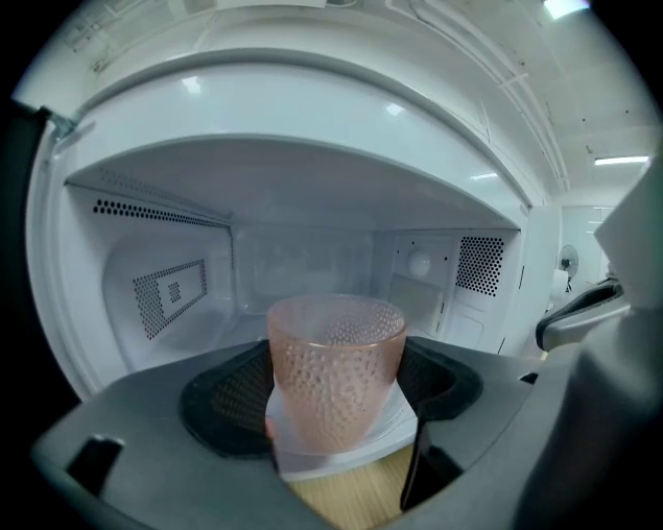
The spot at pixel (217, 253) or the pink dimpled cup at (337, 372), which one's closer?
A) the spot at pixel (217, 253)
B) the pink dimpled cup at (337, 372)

B

